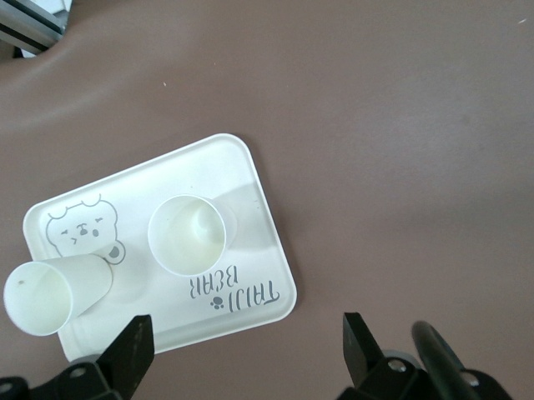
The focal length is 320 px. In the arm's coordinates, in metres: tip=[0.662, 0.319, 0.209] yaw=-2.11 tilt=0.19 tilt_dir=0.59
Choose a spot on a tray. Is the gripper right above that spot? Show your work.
Tray: pixel (247, 292)
Going straight down, the gripper lands at: (289, 247)
Offset right in the image ≈ -0.050 m
Offset up in the image ≈ -0.053 m
Image right, in the arm's axes = (cos(yaw), sin(yaw)) = (cos(-2.11), sin(-2.11)) = (-0.513, -0.858)
Image up, in the arm's axes = (-sin(yaw), cos(yaw)) = (0.858, -0.513)
Move = offset right · image right + offset up · image up = -0.050 · (-0.513, -0.858) + (-0.053) · (0.858, -0.513) = (-0.020, 0.070) m
New position = tip + move = (0.662, 0.319) + (-0.020, 0.070) = (0.642, 0.389) m
Length of the move = √((-0.020)² + 0.070²) = 0.073 m
Lined up (within 0.02 m)? 0.073 ≥ 0.02, so no
